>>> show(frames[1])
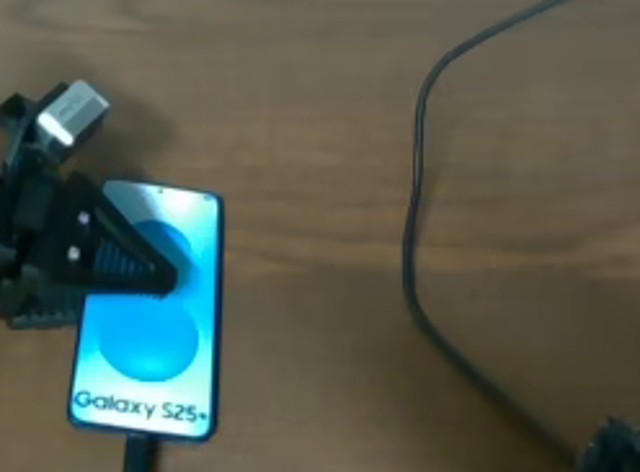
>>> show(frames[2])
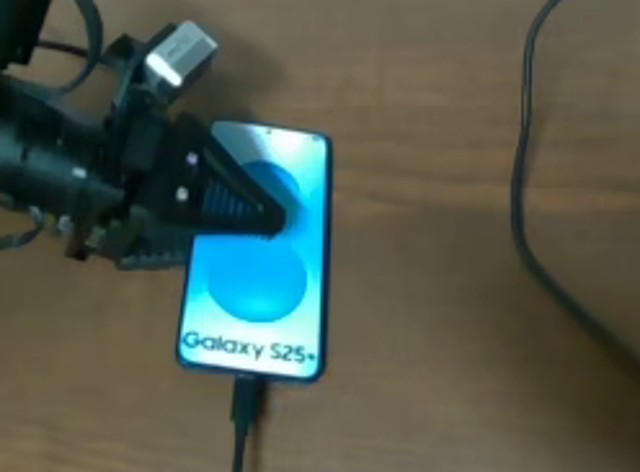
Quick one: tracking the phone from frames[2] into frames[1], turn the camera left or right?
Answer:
Left
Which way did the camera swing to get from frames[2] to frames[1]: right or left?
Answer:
Right
